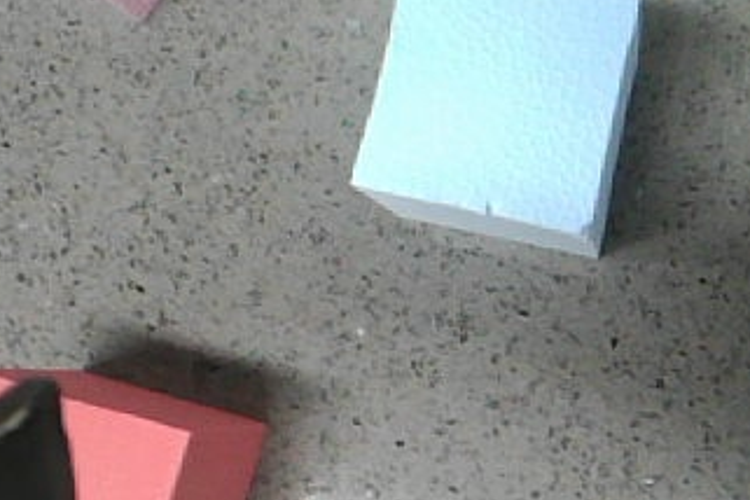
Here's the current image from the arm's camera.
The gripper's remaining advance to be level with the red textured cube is 12.7 cm.
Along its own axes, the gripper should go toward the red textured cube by 6.9 cm left and 9.6 cm down.
